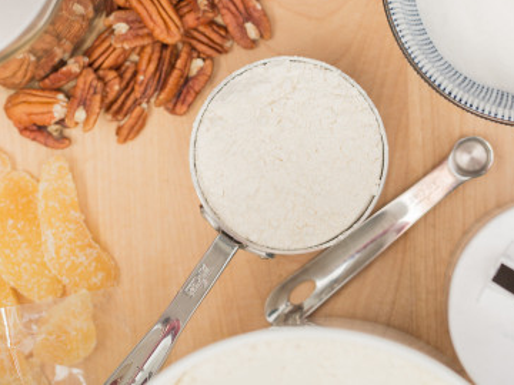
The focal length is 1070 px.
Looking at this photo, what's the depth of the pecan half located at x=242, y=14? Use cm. It's about 49.5 cm away.
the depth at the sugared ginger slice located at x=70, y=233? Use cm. About 49.9 cm from the camera.
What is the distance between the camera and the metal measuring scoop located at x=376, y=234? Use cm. I'd estimate 47.7 cm.
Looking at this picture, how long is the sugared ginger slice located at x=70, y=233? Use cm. 6.3 cm, roughly.
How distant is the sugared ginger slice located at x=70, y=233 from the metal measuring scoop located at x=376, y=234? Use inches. Straight line: 5.5 in.
